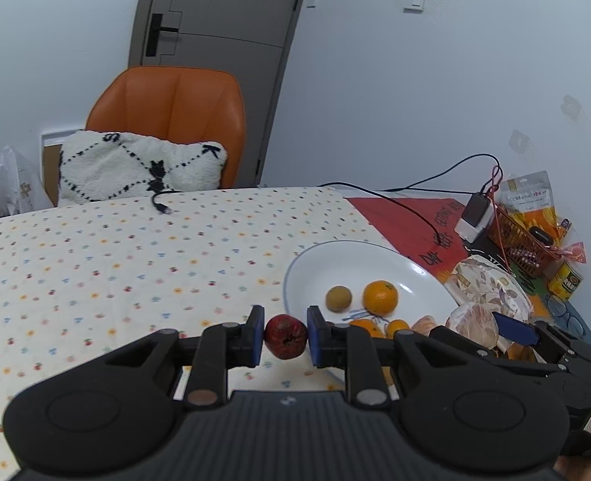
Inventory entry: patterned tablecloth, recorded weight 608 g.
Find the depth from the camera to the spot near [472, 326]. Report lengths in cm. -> approximately 19.2 cm
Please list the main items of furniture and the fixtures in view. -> A table, a chair and a door.
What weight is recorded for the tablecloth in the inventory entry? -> 608 g
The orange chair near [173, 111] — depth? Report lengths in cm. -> approximately 73.2 cm
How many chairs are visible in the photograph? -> One chair is visible.
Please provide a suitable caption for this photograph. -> A robotic gripper holds a small round item over a table covered with a patterned cloth.
